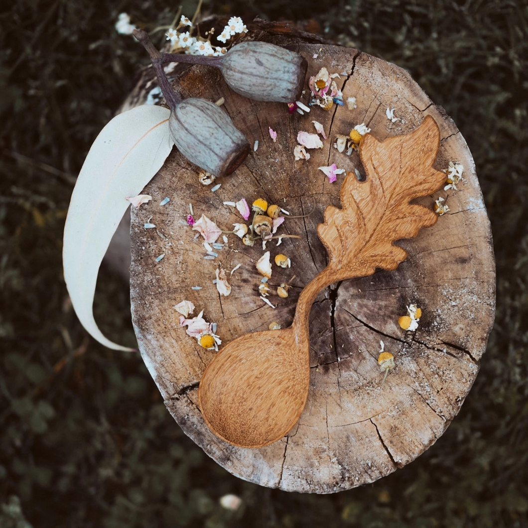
* **the white flower cluster seen at (192, 41) distance from viewpoint:** 34.7 centimeters
* **camera range to the tree stump slice seen at (343, 310):** 35.4 centimeters
* **the eucalyptus gum nut seen at (264, 72) depth (from camera):** 32.6 centimeters
* **camera depth of the pale eucalyptus leaf seen at (108, 200):** 34.1 centimeters
* **distance from camera to the wooden spoon seen at (353, 251):** 33.6 centimeters
